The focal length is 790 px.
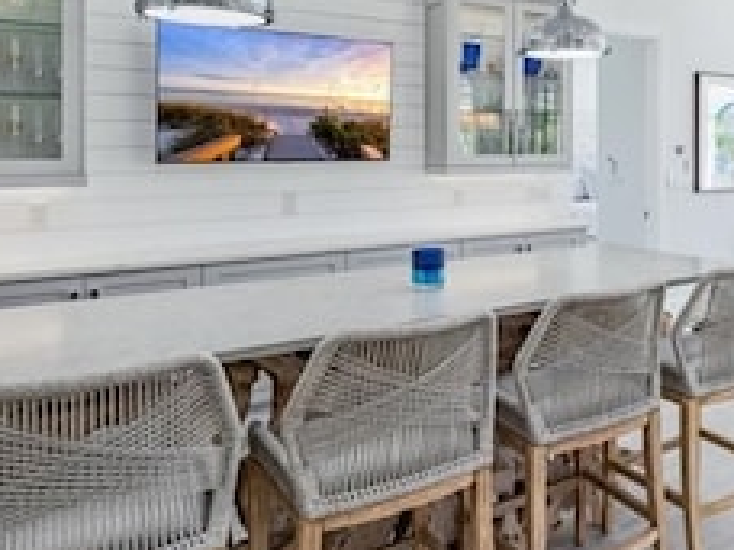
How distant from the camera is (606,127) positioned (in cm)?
600

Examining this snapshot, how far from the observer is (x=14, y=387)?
1548 mm

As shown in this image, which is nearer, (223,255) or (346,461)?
(346,461)

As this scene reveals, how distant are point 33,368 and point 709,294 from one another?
1842 millimetres

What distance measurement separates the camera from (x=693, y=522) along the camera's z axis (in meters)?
2.50

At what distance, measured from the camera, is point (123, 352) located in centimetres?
204

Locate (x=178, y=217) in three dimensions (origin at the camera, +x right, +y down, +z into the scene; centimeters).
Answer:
(-82, -32, 410)

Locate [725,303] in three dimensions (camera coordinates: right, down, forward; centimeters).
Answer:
(119, 10, 246)

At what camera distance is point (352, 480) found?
6.51 ft

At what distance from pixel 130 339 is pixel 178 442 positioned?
1.62ft

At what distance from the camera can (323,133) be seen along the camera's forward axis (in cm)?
421

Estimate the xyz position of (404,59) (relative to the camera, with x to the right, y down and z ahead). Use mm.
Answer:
(244, -1236, 4438)

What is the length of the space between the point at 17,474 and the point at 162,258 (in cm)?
201

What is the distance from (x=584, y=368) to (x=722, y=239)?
14.8 feet

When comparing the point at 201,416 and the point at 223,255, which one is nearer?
the point at 201,416

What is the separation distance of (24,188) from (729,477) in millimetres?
3152

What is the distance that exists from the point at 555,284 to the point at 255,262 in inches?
60.7

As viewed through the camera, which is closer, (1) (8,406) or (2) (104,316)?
(1) (8,406)

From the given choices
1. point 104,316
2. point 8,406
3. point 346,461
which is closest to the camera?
point 8,406

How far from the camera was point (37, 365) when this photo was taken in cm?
198

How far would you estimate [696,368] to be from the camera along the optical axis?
99.4 inches

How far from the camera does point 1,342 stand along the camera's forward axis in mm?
2202

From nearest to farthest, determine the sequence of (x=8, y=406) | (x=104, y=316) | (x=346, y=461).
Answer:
(x=8, y=406), (x=346, y=461), (x=104, y=316)
